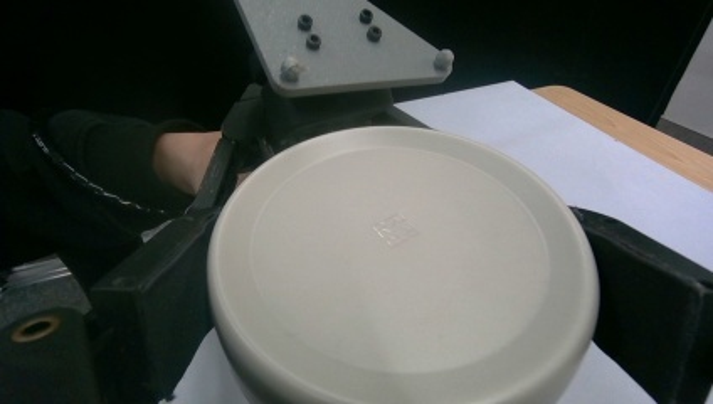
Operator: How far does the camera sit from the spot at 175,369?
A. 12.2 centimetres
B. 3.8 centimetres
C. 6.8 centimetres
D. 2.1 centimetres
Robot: C
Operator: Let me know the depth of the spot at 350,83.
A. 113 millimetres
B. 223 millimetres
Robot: A
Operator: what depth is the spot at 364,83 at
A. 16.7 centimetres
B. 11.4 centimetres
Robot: B
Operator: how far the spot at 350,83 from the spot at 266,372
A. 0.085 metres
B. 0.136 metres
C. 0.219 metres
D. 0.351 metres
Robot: A
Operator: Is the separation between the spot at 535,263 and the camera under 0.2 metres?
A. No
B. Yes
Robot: B
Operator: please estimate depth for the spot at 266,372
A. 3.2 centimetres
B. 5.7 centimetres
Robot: B
